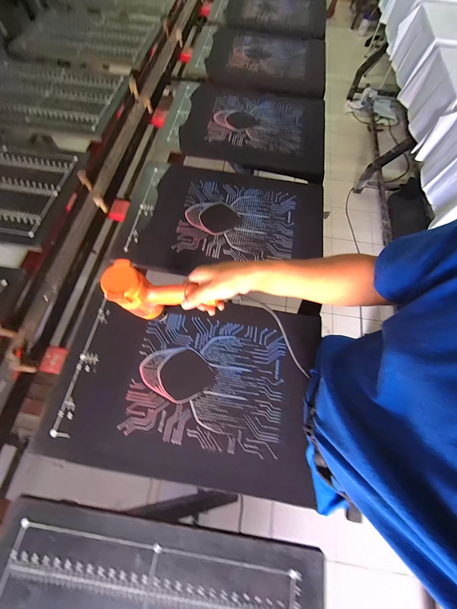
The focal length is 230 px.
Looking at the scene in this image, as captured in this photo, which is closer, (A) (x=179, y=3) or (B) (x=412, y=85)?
(B) (x=412, y=85)

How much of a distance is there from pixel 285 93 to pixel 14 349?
140.6cm

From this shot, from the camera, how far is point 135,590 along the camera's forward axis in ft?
1.350

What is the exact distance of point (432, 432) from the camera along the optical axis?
20.7cm

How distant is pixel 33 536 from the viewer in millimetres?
432

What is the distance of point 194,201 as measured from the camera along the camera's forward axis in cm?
74.6

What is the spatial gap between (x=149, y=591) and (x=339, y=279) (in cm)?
63.4

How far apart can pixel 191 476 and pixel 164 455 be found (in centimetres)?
6.8

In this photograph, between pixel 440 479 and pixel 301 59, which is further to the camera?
pixel 301 59

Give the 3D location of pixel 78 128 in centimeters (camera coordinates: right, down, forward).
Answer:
(-56.8, -66.6, 88.2)

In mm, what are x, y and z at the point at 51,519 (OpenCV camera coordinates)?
(-337, 409, 443)

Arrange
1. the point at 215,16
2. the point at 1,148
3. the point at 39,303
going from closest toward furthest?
the point at 39,303, the point at 1,148, the point at 215,16

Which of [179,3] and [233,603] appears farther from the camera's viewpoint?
[179,3]

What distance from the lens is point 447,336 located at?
0.217m

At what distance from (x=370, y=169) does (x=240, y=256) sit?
6.180ft

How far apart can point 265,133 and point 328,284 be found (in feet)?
2.595

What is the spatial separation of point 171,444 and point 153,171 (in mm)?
836

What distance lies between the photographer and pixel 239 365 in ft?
1.827

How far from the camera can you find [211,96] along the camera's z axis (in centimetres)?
95.1

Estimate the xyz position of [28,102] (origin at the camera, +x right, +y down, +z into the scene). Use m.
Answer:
(-0.790, -0.799, 0.922)

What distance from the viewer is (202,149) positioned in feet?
2.806

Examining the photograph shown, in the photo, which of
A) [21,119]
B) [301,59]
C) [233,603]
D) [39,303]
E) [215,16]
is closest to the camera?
[233,603]

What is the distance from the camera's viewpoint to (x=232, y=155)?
2.776 feet
